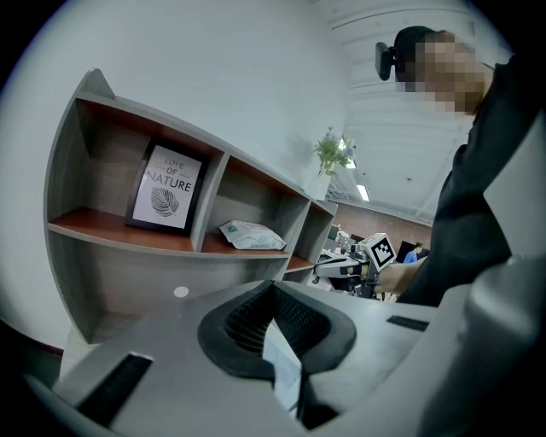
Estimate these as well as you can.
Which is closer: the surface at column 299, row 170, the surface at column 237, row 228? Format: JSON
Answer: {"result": "surface at column 237, row 228"}
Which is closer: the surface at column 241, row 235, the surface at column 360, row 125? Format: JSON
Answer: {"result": "surface at column 241, row 235"}
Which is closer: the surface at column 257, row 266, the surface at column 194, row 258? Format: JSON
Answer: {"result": "surface at column 194, row 258"}
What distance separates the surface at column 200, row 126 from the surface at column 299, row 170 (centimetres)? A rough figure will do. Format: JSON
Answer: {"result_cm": 42}
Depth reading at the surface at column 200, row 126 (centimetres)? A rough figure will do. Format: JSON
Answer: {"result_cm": 27}
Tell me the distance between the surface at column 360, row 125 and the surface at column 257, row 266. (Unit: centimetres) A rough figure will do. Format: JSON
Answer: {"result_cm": 241}
